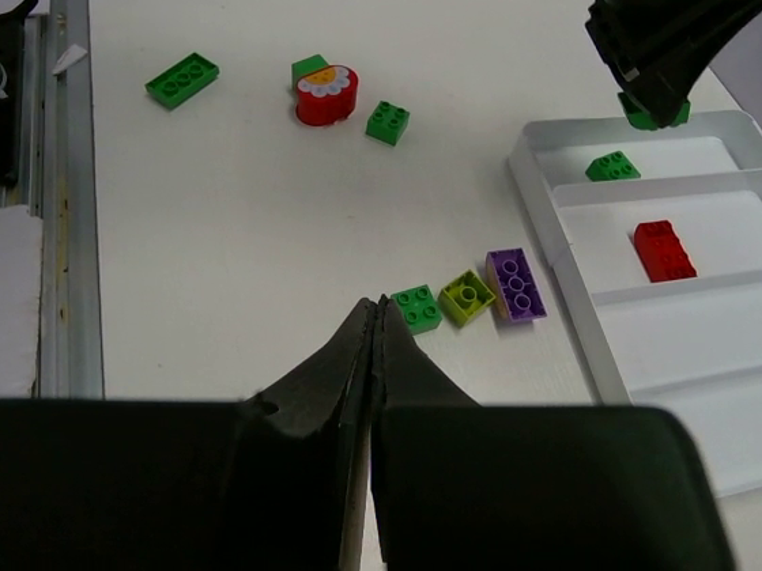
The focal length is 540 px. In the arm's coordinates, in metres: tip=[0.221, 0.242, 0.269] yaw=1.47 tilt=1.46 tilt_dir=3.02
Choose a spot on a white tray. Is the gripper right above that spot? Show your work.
White tray: pixel (728, 347)
Spot straight below the gripper: (325, 476)
Gap right in the image: about 0.335 m
Gap up in the image: about 0.113 m
Image right, in the arm's axes = (cos(yaw), sin(yaw)) = (cos(1.47), sin(1.47)) = (0.101, 0.995)
Image up, in the arm's axes = (-sin(yaw), cos(yaw)) = (-0.995, 0.101)
Move = gap right * image right + gap up * image up = 0.335 * (0.101, 0.995) + 0.113 * (-0.995, 0.101) = (-0.079, 0.345) m
Goal = tip + move = (0.221, 0.242) + (-0.079, 0.345) = (0.142, 0.587) m
Distance to move = sqrt((-0.079)^2 + 0.345^2) = 0.354 m
Lined up (within 0.02 m)? 0.354 >= 0.02, so no
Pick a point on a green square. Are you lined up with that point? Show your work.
Green square: pixel (464, 298)
Spot straight below the gripper: (325, 476)
Gap right in the image: about 0.102 m
Gap up in the image: about 0.139 m
Image right, in the arm's axes = (cos(yaw), sin(yaw)) = (cos(1.47), sin(1.47)) = (0.101, 0.995)
Image up, in the arm's axes = (-sin(yaw), cos(yaw)) = (-0.995, 0.101)
Move = gap right * image right + gap up * image up = 0.102 * (0.101, 0.995) + 0.139 * (-0.995, 0.101) = (-0.128, 0.116) m
Goal = tip + move = (0.221, 0.242) + (-0.128, 0.116) = (0.093, 0.358) m
Distance to move = sqrt((-0.128)^2 + 0.116^2) = 0.173 m
Lined up (within 0.02 m)? 0.173 >= 0.02, so no
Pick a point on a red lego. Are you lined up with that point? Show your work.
Red lego: pixel (328, 89)
Spot straight below the gripper: (325, 476)
Gap right in the image: about -0.028 m
Gap up in the image: about 0.332 m
Image right, in the arm's axes = (cos(yaw), sin(yaw)) = (cos(1.47), sin(1.47)) = (0.101, 0.995)
Image up, in the arm's axes = (-sin(yaw), cos(yaw)) = (-0.995, 0.101)
Move = gap right * image right + gap up * image up = -0.028 * (0.101, 0.995) + 0.332 * (-0.995, 0.101) = (-0.333, 0.006) m
Goal = tip + move = (0.221, 0.242) + (-0.333, 0.006) = (-0.112, 0.248) m
Distance to move = sqrt((-0.333)^2 + 0.006^2) = 0.333 m
Lined up (within 0.02 m)? 0.333 >= 0.02, so no
